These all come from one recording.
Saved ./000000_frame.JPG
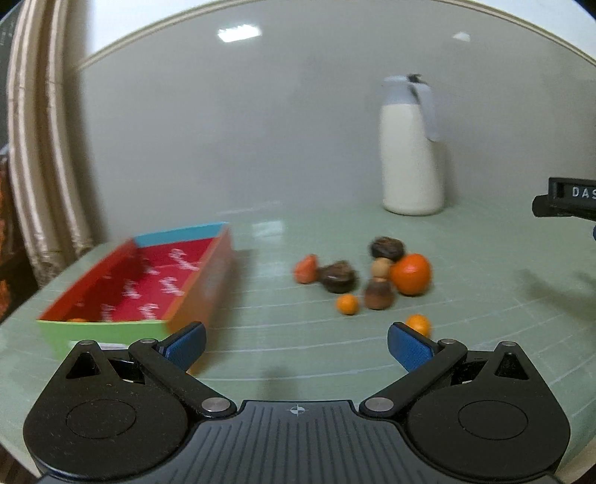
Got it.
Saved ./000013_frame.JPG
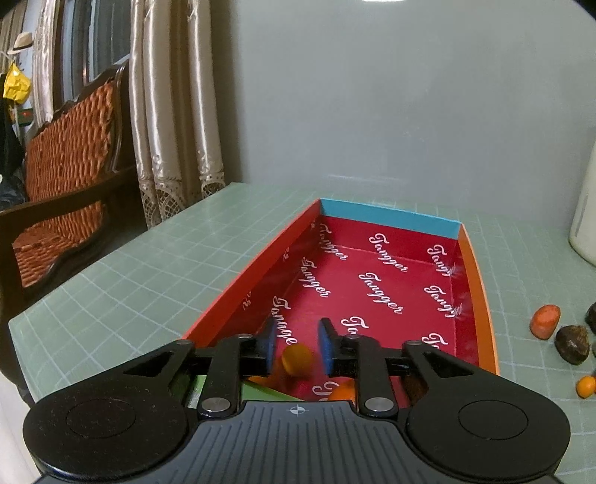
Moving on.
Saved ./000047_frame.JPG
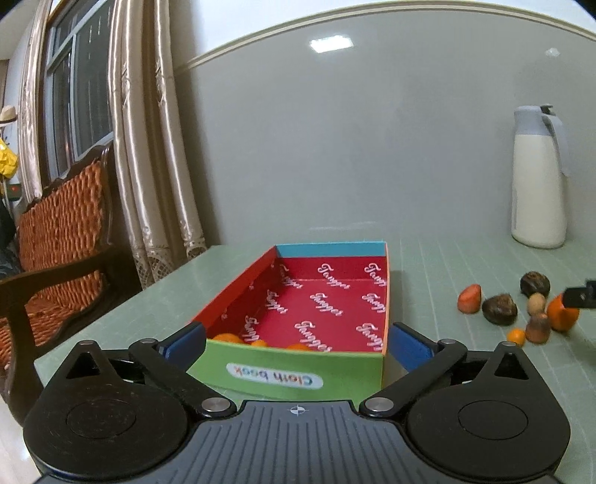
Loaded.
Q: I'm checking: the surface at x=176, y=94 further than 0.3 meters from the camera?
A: yes
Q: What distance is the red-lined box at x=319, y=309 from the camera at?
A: 0.343 meters or so.
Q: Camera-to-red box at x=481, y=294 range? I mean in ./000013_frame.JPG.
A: Roughly 0.167 meters.
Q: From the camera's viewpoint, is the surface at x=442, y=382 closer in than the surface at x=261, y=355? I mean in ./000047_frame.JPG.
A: yes
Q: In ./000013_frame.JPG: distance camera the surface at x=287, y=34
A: Around 0.452 meters.
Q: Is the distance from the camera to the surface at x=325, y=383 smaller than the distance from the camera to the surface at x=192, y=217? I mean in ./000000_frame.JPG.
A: yes
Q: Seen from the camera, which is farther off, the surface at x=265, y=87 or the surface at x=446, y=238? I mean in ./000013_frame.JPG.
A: The farther one is the surface at x=265, y=87.
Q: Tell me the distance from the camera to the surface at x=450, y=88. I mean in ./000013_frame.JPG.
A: Its depth is about 0.379 meters.
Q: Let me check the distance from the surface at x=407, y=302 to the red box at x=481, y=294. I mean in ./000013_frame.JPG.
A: Approximately 0.086 meters.
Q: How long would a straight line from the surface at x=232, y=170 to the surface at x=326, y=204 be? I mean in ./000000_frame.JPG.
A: ~0.230 meters
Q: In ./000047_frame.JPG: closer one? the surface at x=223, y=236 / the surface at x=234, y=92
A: The surface at x=234, y=92 is nearer the lens.
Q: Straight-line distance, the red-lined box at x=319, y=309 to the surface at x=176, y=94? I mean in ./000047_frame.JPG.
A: The distance is about 0.762 meters.
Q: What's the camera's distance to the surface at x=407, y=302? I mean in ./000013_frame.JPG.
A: About 0.247 meters.
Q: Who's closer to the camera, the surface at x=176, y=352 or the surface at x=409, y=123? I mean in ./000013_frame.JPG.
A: I'd say the surface at x=176, y=352.
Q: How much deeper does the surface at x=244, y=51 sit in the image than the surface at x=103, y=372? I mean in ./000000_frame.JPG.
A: Roughly 0.432 meters farther from the camera.
